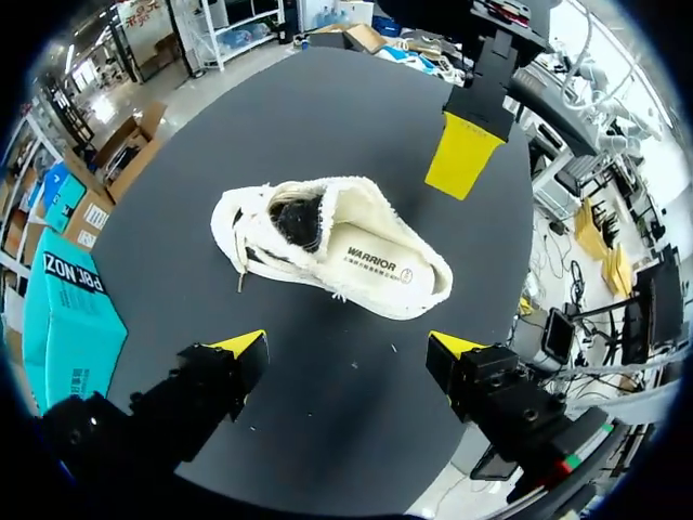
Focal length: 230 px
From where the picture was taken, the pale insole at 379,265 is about 22.2 cm away.
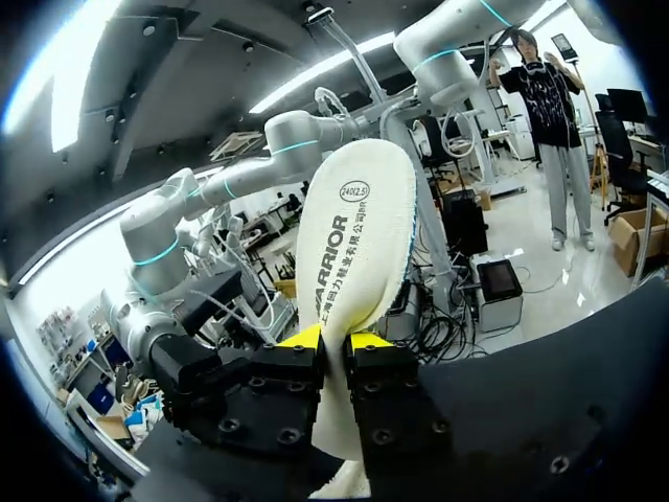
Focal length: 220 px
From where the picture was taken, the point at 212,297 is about 113.6 cm away.
